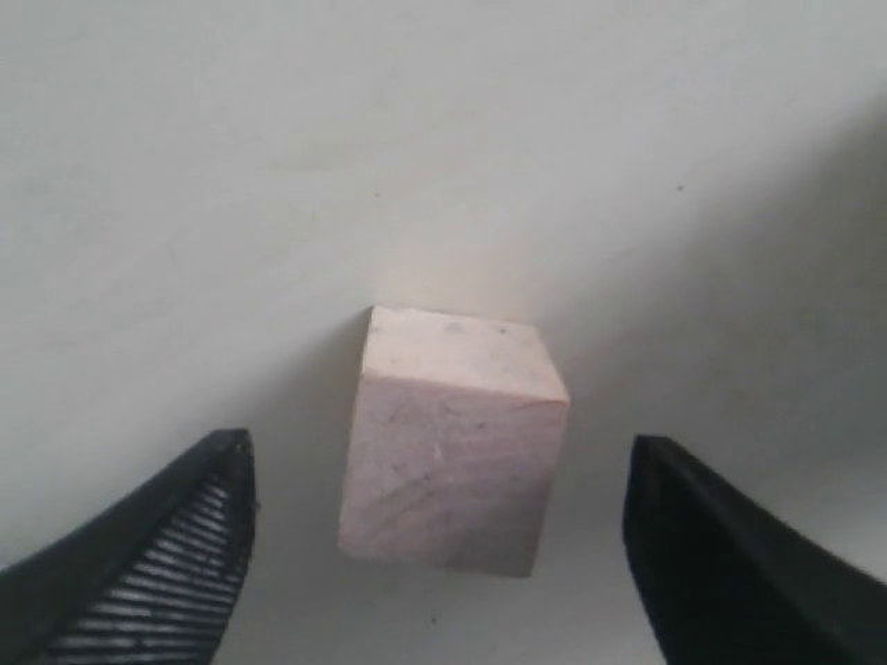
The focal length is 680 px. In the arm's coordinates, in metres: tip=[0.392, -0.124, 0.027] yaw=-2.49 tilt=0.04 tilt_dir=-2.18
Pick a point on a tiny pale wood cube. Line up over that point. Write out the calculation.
Tiny pale wood cube: at (460, 412)
Spot straight below the gripper: (449, 479)
Offset right in the image ≈ 0.001 m
Offset up in the image ≈ 0.013 m
Image right, in the arm's axes = (cos(yaw), sin(yaw)) = (cos(-2.49), sin(-2.49)) = (-0.795, -0.606)
Image up, in the arm's axes = (-sin(yaw), cos(yaw)) = (0.606, -0.795)
Move = offset right × image right + offset up × image up = 0.001 × (-0.795, -0.606) + 0.013 × (0.606, -0.795) = (0.007, -0.011) m
New position = tip + move = (0.392, -0.124) + (0.007, -0.011) = (0.399, -0.135) m
Distance to move = √(0.007² + (-0.011)²) = 0.013 m
Lined up before moving (within 0.02 m)? 0.013 < 0.02, so yes
